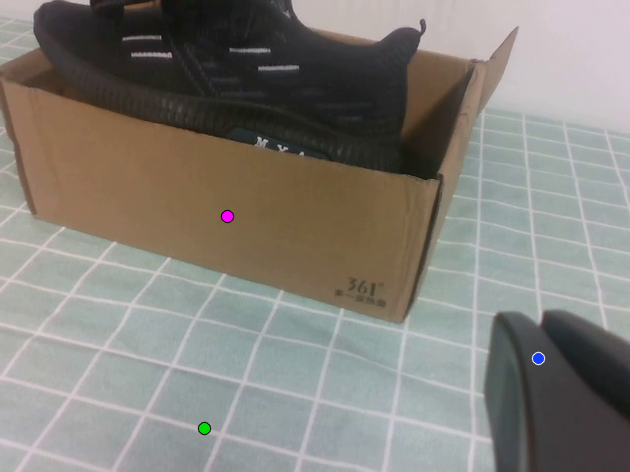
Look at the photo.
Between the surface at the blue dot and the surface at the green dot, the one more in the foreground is the surface at the blue dot.
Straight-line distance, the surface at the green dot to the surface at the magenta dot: 147 millimeters.
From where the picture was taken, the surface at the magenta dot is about 416 millimeters away.
